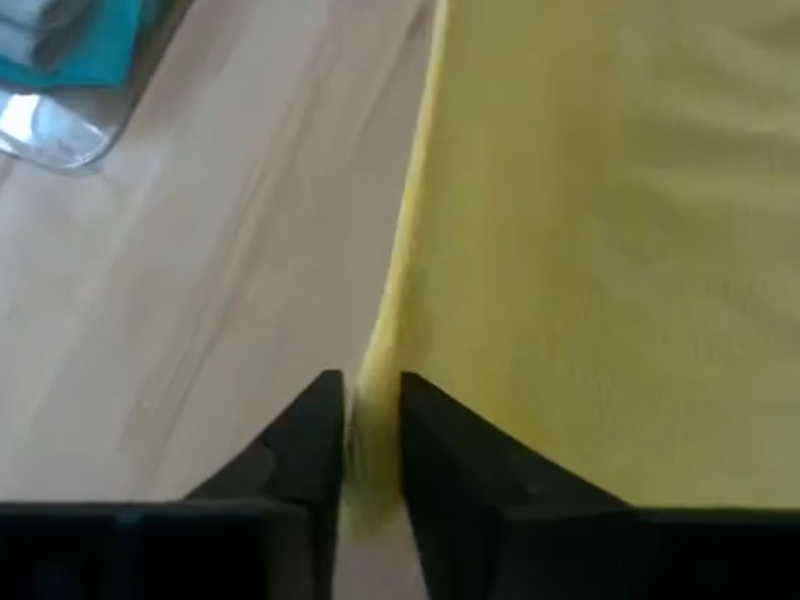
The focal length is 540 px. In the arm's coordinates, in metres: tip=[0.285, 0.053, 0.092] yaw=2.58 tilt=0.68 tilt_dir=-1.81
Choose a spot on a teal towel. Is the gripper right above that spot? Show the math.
Teal towel: pixel (97, 64)
Spot straight below the gripper: (424, 431)
Gap right in the image ~ -0.151 m
Gap up in the image ~ 0.179 m
Image right, in the arm's axes = (cos(yaw), sin(yaw)) = (cos(2.58), sin(2.58)) = (-0.846, 0.533)
Image up, in the arm's axes = (-sin(yaw), cos(yaw)) = (-0.533, -0.846)
Move = gap right * image right + gap up * image up = -0.151 * (-0.846, 0.533) + 0.179 * (-0.533, -0.846) = (0.032, -0.232) m
Target = tip + move = (0.285, 0.053) + (0.032, -0.232) = (0.317, -0.179) m
Length of the move = sqrt(0.032**2 + (-0.232)**2) = 0.234 m
Lined up (within 0.02 m)? 0.234 >= 0.02, so no
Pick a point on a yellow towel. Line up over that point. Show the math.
Yellow towel: pixel (619, 302)
Spot straight below the gripper: (424, 431)
Gap right in the image ~ 0.070 m
Gap up in the image ~ 0.042 m
Image right, in the arm's axes = (cos(yaw), sin(yaw)) = (cos(2.58), sin(2.58)) = (-0.846, 0.533)
Image up, in the arm's axes = (-sin(yaw), cos(yaw)) = (-0.533, -0.846)
Move = gap right * image right + gap up * image up = 0.070 * (-0.846, 0.533) + 0.042 * (-0.533, -0.846) = (-0.082, 0.002) m
Target = tip + move = (0.285, 0.053) + (-0.082, 0.002) = (0.203, 0.055) m
Length of the move = sqrt((-0.082)**2 + 0.002**2) = 0.082 m
Lined up to begin with (within 0.02 m)? 0.082 >= 0.02, so no
